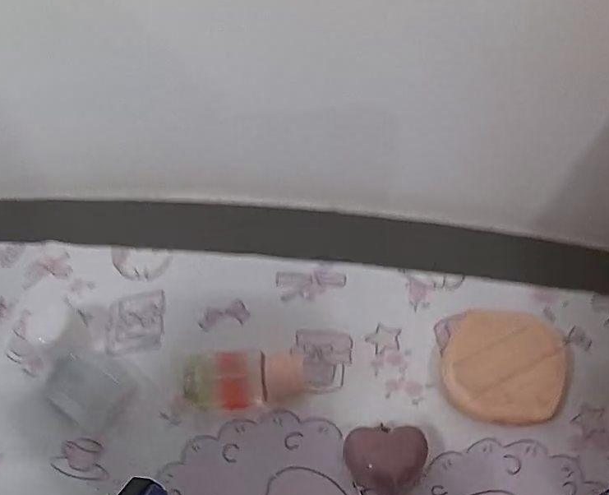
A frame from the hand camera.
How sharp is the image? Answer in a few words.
Rather soft and blurry
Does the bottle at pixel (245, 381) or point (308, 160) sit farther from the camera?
point (308, 160)
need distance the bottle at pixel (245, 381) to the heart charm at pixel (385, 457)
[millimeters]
73
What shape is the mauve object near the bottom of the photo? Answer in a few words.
A heart shape
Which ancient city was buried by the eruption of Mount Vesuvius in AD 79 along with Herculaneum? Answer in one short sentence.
Pompeii was buried along with Herculaneum.
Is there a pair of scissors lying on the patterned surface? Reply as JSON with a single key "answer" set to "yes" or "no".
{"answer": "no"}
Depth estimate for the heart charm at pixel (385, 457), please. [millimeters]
192
